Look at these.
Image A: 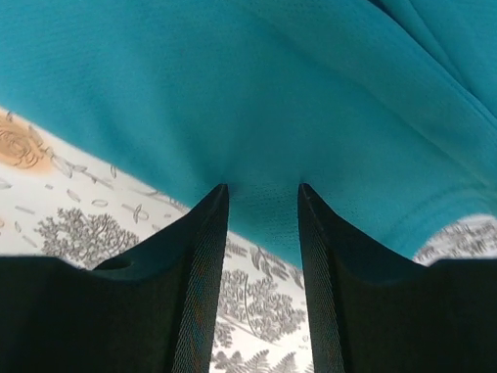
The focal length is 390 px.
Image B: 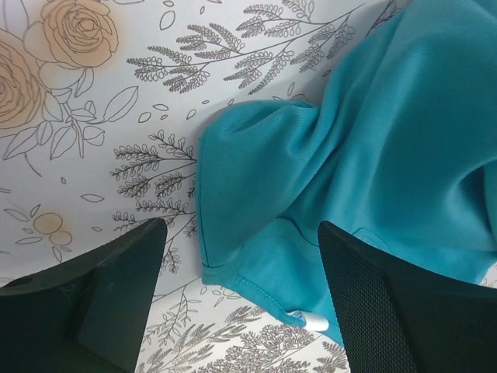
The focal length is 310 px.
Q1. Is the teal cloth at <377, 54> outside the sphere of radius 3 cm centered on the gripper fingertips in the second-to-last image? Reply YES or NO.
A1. YES

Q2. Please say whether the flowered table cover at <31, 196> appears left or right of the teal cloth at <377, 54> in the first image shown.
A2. left

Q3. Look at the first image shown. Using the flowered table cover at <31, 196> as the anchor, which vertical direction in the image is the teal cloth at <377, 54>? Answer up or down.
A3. up

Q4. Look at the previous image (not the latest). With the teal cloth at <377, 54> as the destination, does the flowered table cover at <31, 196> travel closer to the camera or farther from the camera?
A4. closer

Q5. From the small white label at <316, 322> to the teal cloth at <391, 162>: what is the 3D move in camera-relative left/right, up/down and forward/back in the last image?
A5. 2.1 cm to the right / 10.5 cm up / 6.1 cm back

